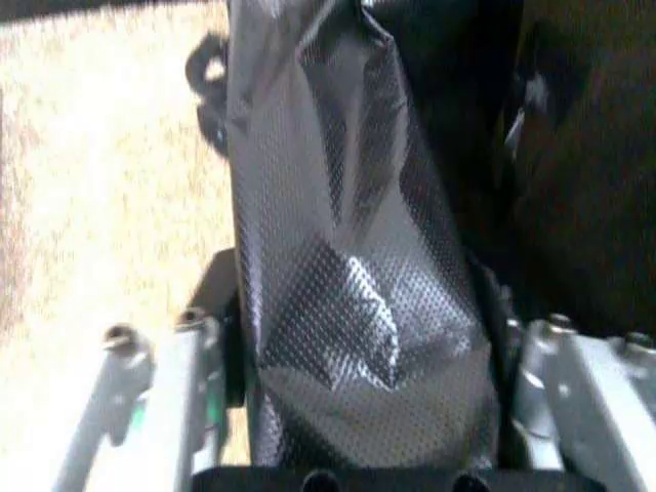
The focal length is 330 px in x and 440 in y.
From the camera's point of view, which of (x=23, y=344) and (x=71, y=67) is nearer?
(x=23, y=344)

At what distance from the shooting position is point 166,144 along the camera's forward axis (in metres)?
0.351

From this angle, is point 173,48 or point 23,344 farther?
point 173,48

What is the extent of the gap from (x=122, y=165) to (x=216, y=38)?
5.87 inches

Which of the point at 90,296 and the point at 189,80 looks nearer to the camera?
the point at 90,296

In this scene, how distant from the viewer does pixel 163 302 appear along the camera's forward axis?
322 millimetres

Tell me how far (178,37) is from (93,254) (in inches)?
7.88

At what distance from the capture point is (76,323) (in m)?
0.309

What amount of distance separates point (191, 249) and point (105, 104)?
15.3 cm

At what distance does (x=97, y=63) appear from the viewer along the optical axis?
35.6 centimetres

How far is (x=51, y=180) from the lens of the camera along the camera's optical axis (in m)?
0.330

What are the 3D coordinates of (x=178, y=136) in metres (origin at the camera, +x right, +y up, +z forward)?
(-0.157, 0.090, 0.354)

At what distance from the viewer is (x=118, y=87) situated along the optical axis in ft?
1.162

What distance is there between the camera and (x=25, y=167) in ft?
1.079

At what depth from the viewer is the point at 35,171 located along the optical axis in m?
0.329

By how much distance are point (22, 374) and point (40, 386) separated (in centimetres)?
1.9

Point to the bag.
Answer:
[349, 267]

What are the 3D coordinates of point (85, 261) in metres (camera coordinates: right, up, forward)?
(-0.233, -0.010, 0.320)
